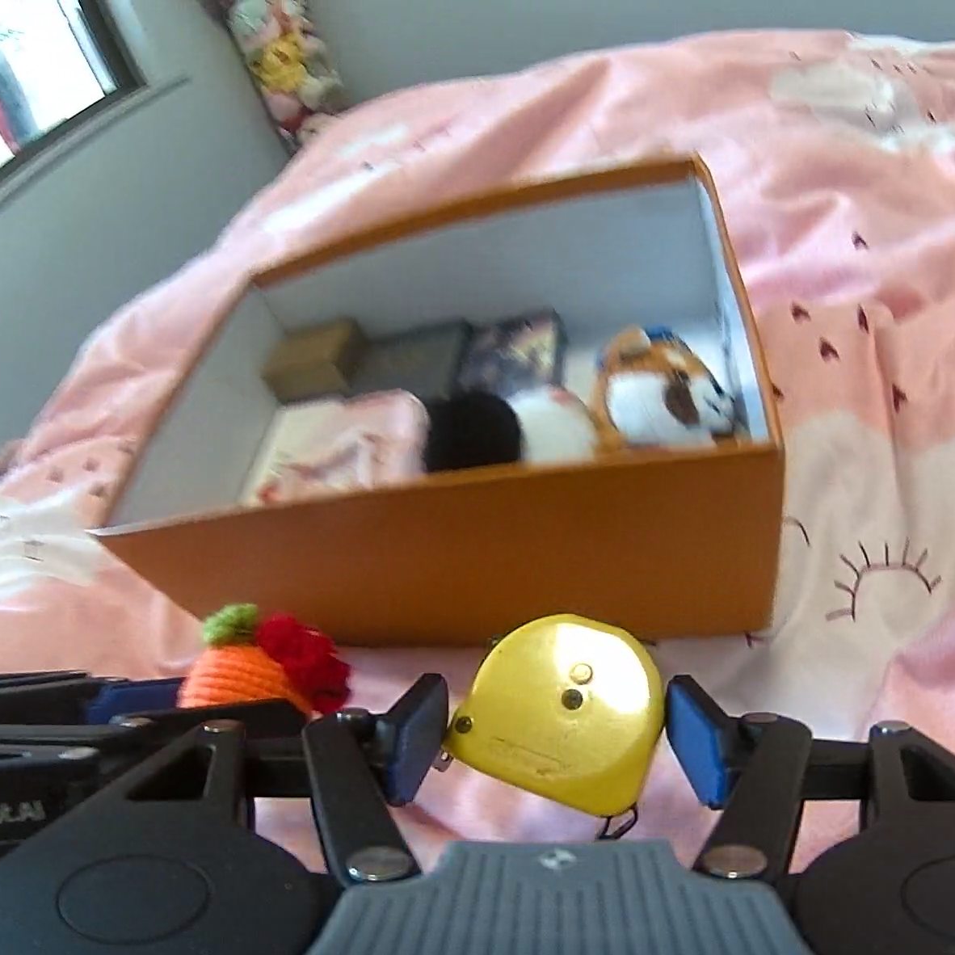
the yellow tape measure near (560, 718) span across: 4.7 cm
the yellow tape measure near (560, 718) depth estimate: 13.7 cm
